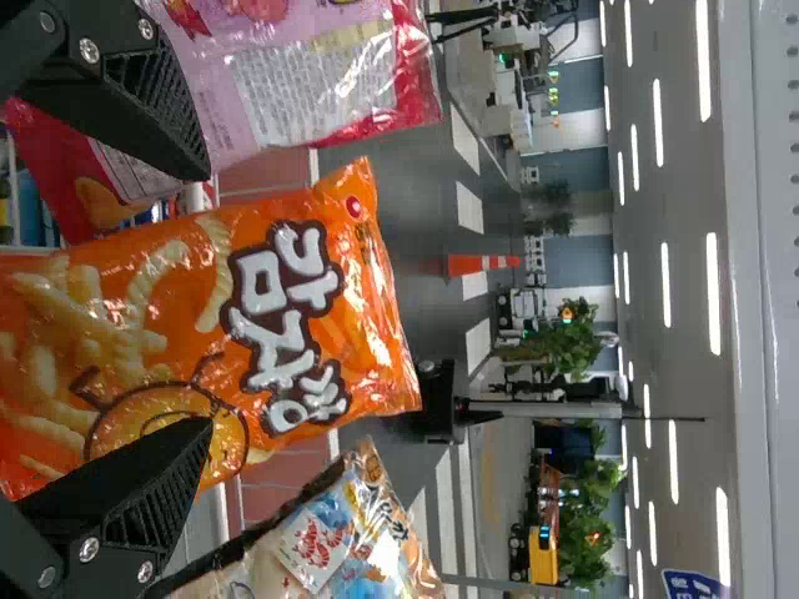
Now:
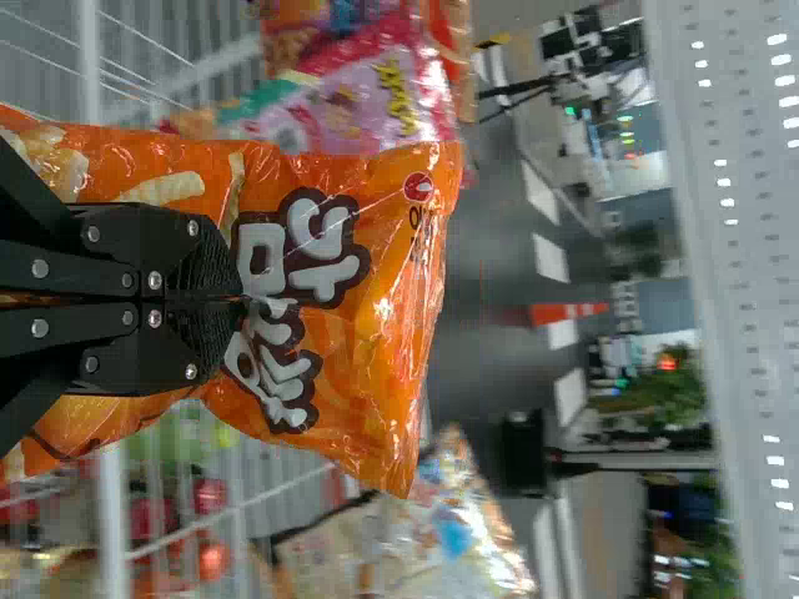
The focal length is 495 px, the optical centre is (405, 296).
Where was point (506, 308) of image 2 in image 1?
[423, 256]
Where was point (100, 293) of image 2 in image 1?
moved
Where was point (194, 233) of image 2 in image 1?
moved
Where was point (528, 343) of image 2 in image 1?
[445, 293]
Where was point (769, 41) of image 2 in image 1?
out of view
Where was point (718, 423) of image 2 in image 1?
[737, 462]
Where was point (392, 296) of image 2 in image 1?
moved
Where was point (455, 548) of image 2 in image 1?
out of view
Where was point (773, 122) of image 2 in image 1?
out of view
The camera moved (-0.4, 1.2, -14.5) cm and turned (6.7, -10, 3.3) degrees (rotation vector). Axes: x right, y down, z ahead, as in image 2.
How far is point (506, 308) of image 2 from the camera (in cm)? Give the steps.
Same point in image 1: (423, 256)
Lens distortion: small
Without the rotation = (423, 256) rotated by (-6.7, 10, -3.3) degrees = (510, 310)
Disparity in x = 510 - 506 = 4 px, too small to triangulate
Depth by eye ≈ 387.4 cm
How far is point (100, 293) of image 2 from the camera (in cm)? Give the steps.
Same point in image 1: it moved, so can't triangulate
Depth by eye ≈ 11.7 cm
